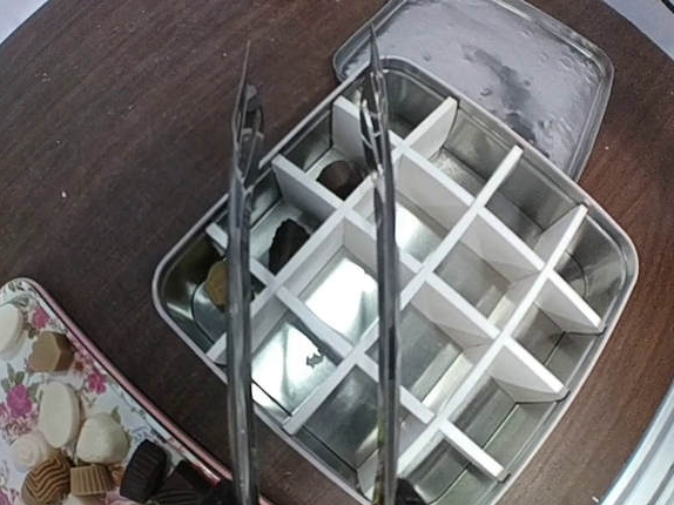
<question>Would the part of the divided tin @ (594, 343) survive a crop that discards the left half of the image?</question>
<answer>Yes.</answer>
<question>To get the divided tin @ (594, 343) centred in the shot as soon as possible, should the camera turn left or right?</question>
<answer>Right.</answer>
